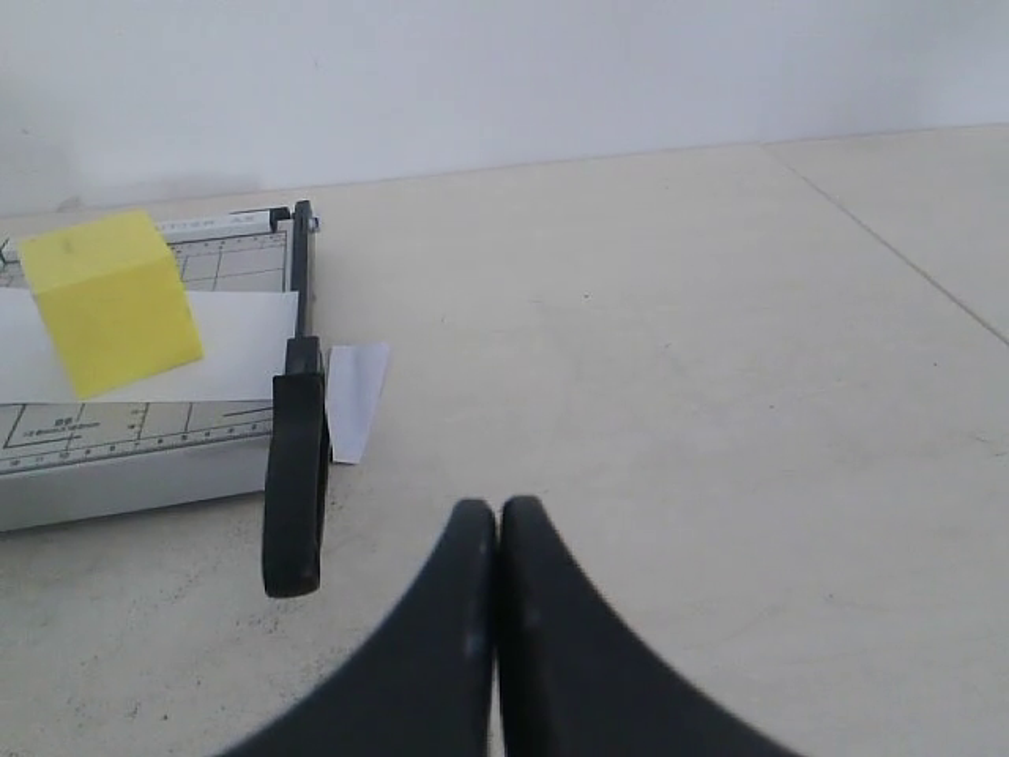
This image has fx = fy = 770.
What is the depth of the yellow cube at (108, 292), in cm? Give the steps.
Physical size: about 8.1 cm
Edges: (85, 224), (138, 379)
Apparent size = sqrt((138 - 85)^2 + (379 - 224)^2) = 164 px
Distance from the camera = focal length * physical size / apparent size = 770 * 8.1 / 164 = 38.0 cm
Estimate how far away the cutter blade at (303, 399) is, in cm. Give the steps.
Physical size: about 2.0 cm
Edges: (273, 397), (324, 401)
Apparent size = sqrt((324 - 273)^2 + (401 - 397)^2) = 51 px
Distance from the camera = focal length * physical size / apparent size = 770 * 2.0 / 51 = 30.2 cm
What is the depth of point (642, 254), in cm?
53.6
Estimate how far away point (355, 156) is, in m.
0.639
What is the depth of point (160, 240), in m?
0.374
